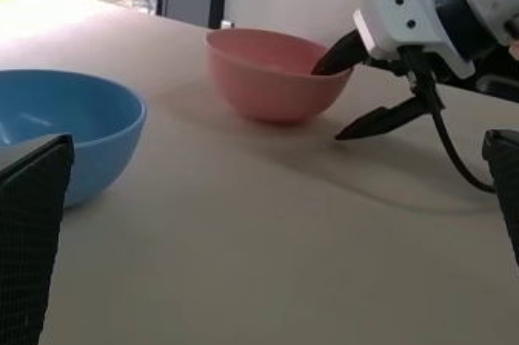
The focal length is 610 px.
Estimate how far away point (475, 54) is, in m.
0.411
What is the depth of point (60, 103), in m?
0.419
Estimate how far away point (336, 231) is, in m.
0.359
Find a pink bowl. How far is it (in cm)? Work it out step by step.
Location: (274, 93)
Opposite edges: (208, 66), (342, 89)
Apparent size = sqrt((342 - 208)**2 + (89 - 66)**2) = 136 px
Real size ~ 11.1 cm
Depth = focal length * real size / apparent size = 610 * 11.1 / 136 = 49.8 cm
